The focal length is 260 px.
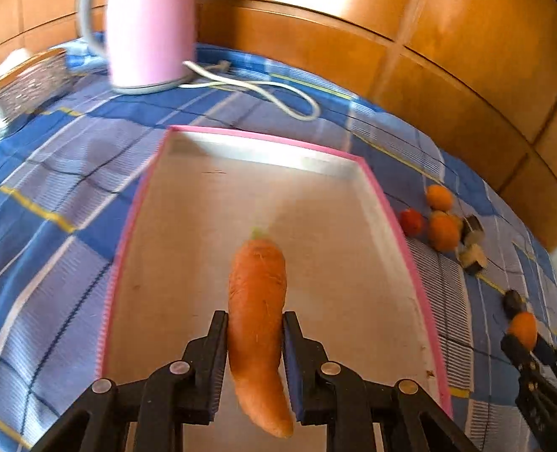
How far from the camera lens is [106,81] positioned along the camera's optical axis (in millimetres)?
339

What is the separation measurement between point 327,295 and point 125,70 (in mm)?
393

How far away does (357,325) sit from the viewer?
157 mm

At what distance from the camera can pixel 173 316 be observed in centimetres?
13.0

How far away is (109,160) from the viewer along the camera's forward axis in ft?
0.664

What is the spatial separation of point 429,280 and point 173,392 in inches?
9.05

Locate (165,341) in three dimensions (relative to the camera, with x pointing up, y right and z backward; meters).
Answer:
(-0.062, -0.060, -0.119)

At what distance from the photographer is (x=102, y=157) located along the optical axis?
203 millimetres

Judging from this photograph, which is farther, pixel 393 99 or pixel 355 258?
pixel 393 99

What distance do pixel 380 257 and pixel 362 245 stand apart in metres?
0.019

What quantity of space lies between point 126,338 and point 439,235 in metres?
0.281

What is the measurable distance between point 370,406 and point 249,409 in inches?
2.09

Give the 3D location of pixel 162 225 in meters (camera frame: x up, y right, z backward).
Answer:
(0.001, -0.079, -0.165)

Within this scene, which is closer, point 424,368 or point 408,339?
point 424,368

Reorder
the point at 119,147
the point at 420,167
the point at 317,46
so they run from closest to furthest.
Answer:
the point at 119,147, the point at 420,167, the point at 317,46

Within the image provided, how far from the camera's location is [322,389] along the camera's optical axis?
6.9 centimetres

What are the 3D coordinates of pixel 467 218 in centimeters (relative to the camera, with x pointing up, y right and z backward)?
(1.7, 24.7, -27.3)

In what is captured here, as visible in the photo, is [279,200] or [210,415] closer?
[210,415]

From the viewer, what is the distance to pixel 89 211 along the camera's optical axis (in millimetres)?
159

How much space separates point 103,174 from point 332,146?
256 mm

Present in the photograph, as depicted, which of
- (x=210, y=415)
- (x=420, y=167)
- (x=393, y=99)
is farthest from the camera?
(x=393, y=99)

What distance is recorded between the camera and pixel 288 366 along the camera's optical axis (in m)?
0.084

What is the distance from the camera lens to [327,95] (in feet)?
1.458
